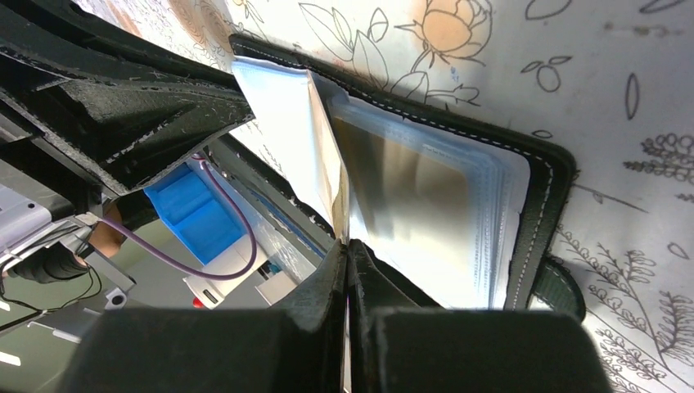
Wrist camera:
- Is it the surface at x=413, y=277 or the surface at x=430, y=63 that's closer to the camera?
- The surface at x=430, y=63.
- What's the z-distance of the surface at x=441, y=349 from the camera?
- 31 mm.
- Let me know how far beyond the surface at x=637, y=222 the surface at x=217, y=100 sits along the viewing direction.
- 98 mm.
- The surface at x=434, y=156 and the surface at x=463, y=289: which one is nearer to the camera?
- The surface at x=434, y=156.
